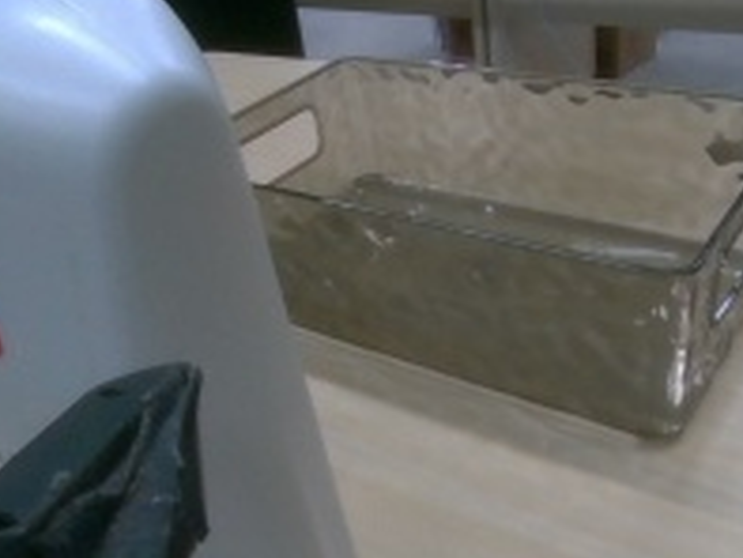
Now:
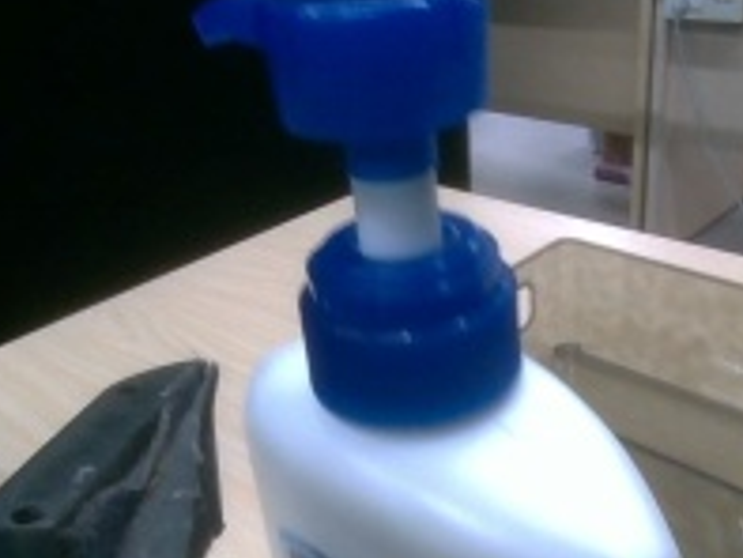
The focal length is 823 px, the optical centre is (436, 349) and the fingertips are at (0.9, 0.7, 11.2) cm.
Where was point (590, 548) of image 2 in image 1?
[67, 56]
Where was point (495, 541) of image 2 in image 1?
out of view
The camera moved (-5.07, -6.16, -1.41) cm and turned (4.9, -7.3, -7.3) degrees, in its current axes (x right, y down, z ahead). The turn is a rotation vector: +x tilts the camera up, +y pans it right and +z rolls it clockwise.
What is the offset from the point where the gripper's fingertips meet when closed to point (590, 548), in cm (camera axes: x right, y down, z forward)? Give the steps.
In image 1: (67, 56)
Lens distortion: small
With the camera's turn undone = (67, 56) rotated by (-4.9, 7.3, 7.3) degrees = (227, 109)
Disparity in y = 109 - 548 = -439 px
Pixels from centre = 109 - 349 = -240 px
Depth = (focal length * move down - pixels from centre * move ahead) / disparity = (823 * (-6.16) - (-240) * (-1.41)) / (-439) = (-5069.68 - 338.4) / (-439) = -5408.08 / (-439) = 12.3 cm
Right of the camera = (x - centre x) * depth / focal length = (590 - 436) * 12.3 / 823 = 2.3 cm
Down from the camera = (y - centre y) * depth / focal length = (548 - 349) * 12.3 / 823 = 3.0 cm
From the fingertips = (right, down, depth) - fingertips = (2.3, 3.0, 12.3) - (0.9, 0.7, 11.2) = (1.4, 2.3, 1.1) cm
If I closed now, would that point be between the fingertips? no
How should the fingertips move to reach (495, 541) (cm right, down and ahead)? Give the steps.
In image 1: out of view, so can't triangulate
Depth by eye: about 12.6 cm
Right of the camera = (x - centre x) * depth / focal length = (495 - 436) * 12.6 / 823 = 0.9 cm
Down from the camera = (y - centre y) * depth / focal length = (541 - 349) * 12.6 / 823 = 2.9 cm
From the fingertips = (right, down, depth) - fingertips = (0.9, 2.9, 12.6) - (0.9, 0.7, 11.2) = (0.0, 2.2, 1.4) cm
If I closed now, would that point be between the fingertips? no
